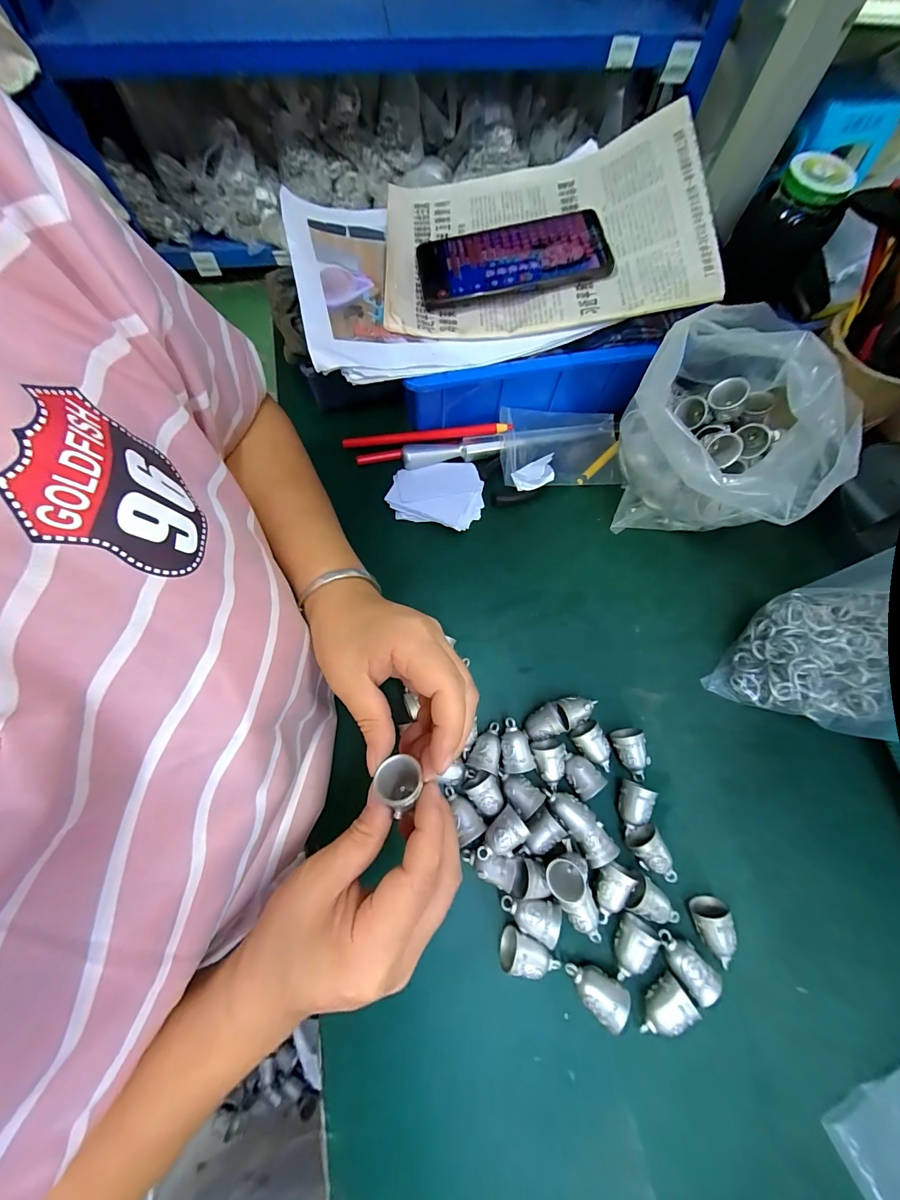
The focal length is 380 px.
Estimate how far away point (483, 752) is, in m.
0.281
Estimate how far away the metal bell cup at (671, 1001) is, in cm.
24.6
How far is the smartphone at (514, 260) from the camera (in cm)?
33.5
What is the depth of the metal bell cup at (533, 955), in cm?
25.3
